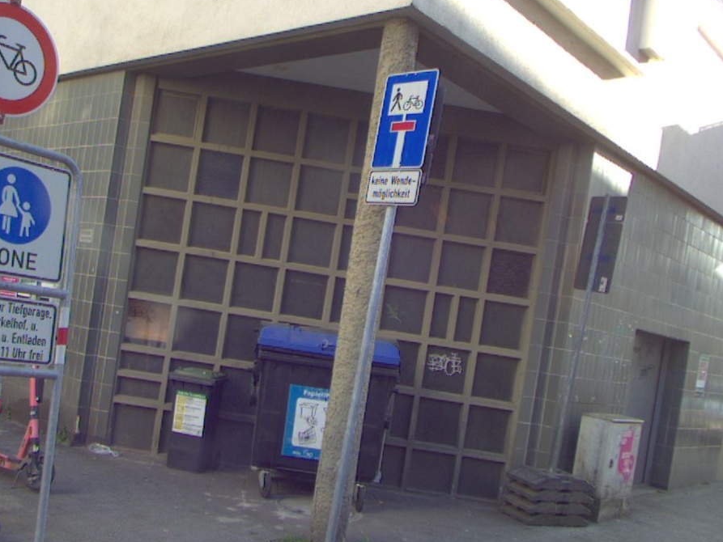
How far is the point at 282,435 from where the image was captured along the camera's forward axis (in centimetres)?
668

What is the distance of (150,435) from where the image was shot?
765 cm

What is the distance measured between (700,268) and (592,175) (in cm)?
359

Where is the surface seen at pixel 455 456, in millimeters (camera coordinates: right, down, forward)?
(918, 1781, 8028)

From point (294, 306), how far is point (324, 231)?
773 millimetres

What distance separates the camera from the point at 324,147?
315 inches

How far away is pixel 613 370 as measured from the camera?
906cm

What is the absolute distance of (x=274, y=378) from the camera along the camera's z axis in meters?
6.68

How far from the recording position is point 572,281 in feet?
26.9

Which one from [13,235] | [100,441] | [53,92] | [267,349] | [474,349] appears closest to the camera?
[13,235]

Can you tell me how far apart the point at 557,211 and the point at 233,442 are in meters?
3.88

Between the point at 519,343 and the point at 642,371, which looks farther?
the point at 642,371

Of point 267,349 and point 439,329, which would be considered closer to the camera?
point 267,349

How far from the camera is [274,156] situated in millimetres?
7890

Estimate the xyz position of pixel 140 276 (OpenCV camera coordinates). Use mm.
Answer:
(-2200, 42, 7746)

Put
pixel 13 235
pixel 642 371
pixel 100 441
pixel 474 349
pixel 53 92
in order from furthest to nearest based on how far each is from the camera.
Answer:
pixel 642 371
pixel 474 349
pixel 100 441
pixel 53 92
pixel 13 235

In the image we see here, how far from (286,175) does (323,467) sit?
2851 mm

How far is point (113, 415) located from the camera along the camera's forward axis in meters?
7.63

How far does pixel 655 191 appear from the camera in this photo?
9573mm

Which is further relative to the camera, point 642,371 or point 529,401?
point 642,371

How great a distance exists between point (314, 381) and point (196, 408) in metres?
1.28

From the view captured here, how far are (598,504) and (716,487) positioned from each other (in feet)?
16.7

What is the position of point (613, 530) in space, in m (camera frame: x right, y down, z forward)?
(2.41, 2.42, 7.95)
